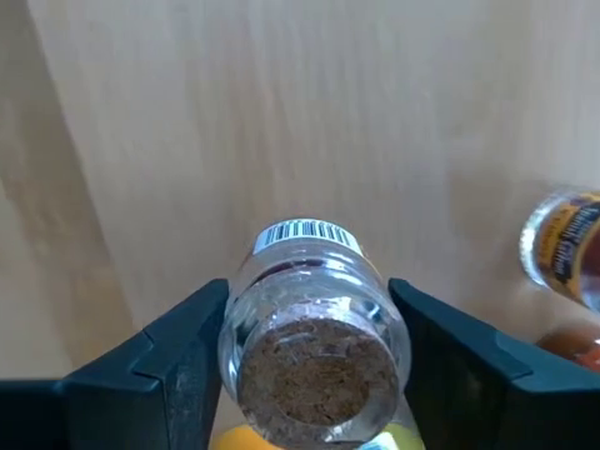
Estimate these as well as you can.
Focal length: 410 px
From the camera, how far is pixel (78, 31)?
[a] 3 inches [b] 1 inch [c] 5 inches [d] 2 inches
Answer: c
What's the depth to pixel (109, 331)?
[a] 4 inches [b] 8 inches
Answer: b
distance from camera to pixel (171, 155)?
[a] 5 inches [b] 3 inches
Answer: a
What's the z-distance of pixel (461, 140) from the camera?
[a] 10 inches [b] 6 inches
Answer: b
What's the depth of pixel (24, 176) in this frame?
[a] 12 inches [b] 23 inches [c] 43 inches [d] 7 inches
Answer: d
